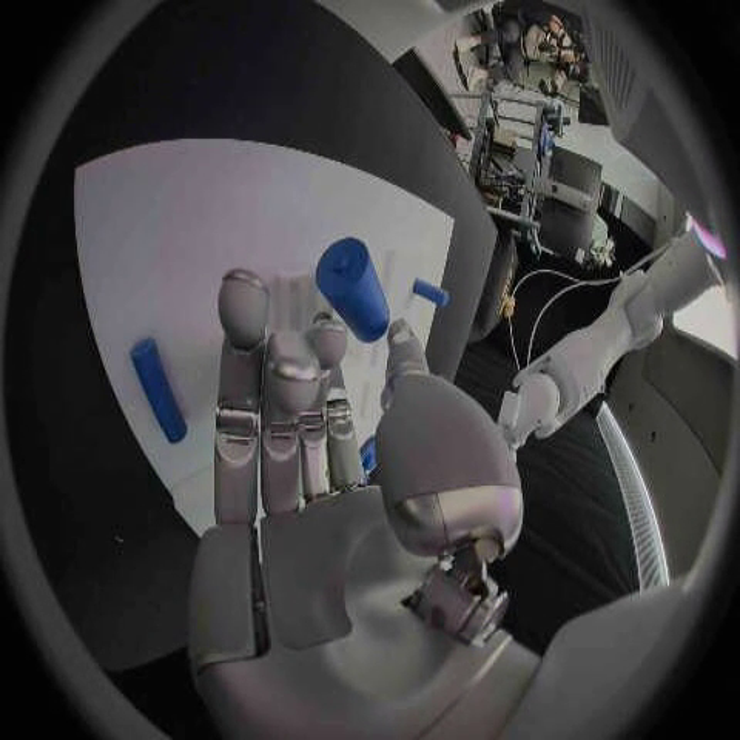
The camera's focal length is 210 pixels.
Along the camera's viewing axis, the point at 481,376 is 196.1 cm out.
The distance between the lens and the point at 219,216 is 8.5 cm.
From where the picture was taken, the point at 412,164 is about 17.4 cm away.
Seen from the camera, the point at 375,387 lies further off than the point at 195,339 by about 18.3 cm.
